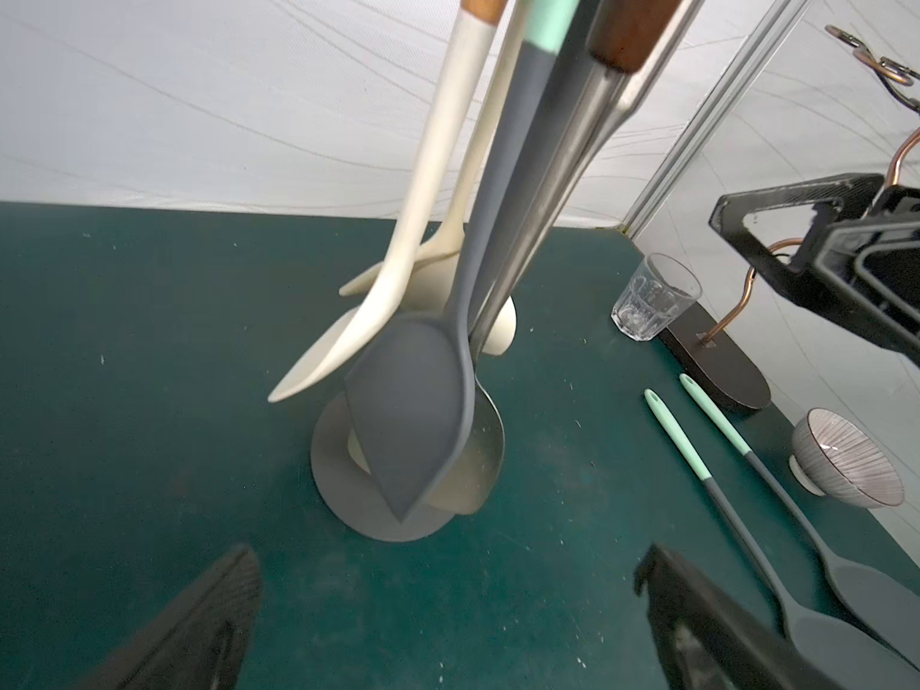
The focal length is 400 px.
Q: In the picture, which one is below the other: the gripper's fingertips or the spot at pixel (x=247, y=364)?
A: The gripper's fingertips appear below the spot at pixel (x=247, y=364) in the picture.
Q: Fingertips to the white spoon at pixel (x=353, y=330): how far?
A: My estimate: 13.5 centimetres.
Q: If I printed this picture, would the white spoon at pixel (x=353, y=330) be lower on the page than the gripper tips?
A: No.
